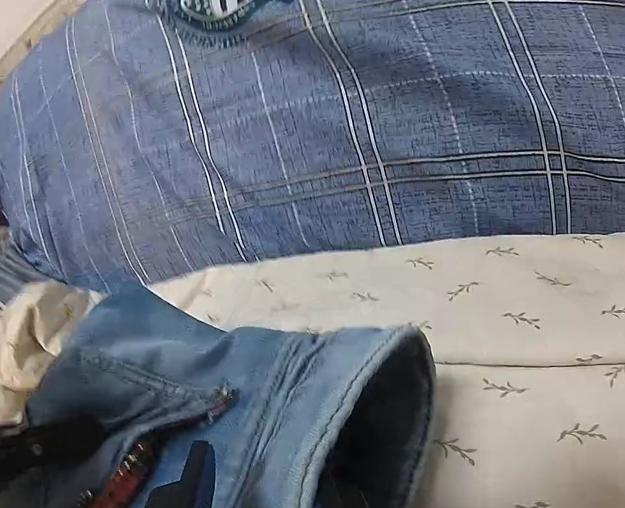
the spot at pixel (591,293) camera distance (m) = 0.215
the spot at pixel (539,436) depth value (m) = 0.157
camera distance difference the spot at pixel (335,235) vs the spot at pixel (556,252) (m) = 0.101
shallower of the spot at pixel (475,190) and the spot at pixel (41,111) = spot at pixel (475,190)
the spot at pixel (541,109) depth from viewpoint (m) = 0.266
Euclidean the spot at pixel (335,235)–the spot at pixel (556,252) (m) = 0.192
